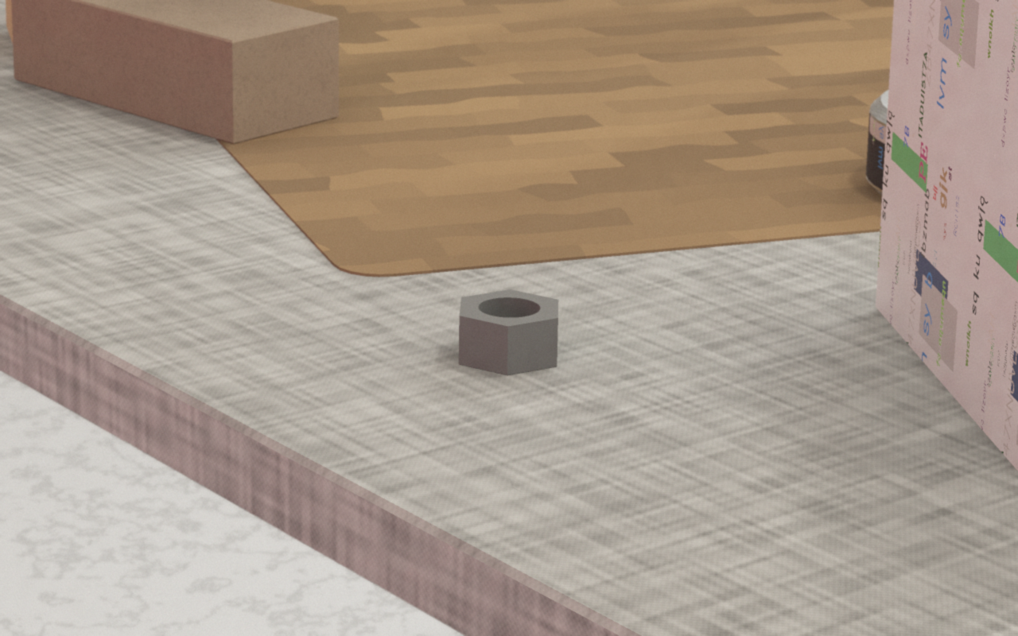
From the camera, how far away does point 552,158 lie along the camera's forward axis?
121.0cm

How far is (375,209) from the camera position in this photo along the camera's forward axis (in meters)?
1.140

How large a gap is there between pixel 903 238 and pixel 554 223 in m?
0.165

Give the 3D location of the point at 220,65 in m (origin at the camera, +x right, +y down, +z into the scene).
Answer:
(-0.116, -0.101, 1.214)

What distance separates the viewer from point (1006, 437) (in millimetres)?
912

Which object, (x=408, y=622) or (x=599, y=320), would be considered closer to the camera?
(x=599, y=320)

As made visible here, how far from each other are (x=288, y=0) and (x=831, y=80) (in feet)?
0.930

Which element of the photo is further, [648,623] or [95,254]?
[95,254]

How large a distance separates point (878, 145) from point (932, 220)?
185 mm

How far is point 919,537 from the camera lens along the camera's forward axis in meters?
0.857

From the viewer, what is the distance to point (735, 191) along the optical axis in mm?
1170

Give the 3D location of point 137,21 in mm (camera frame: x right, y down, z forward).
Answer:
(-152, -122, 1243)

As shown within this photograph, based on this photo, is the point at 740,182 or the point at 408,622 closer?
the point at 740,182

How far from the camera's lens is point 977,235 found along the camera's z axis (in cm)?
93.2

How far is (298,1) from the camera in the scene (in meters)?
1.458

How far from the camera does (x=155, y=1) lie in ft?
4.161

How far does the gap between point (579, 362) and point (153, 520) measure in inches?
74.74
